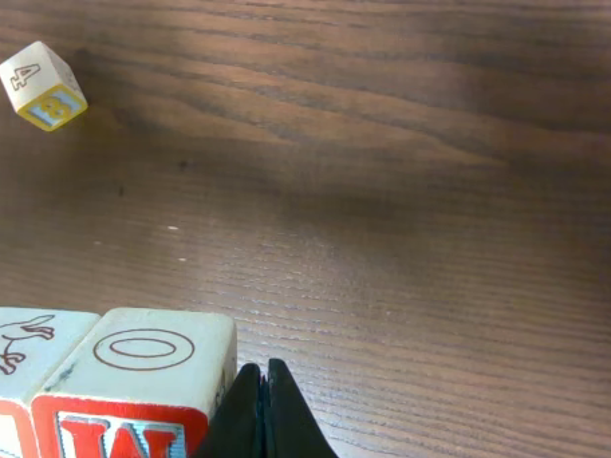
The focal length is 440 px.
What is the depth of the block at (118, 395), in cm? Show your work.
Real size ~ 3.2 cm
Edges: (38, 395), (223, 395)
Size in the image = 223 - 38 = 185 px
Depth = focal length * real size / size in the image = 440 * 3.2 / 185 = 7.6 cm
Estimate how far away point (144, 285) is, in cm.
23.0
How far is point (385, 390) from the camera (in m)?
0.201
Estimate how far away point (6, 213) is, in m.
0.253
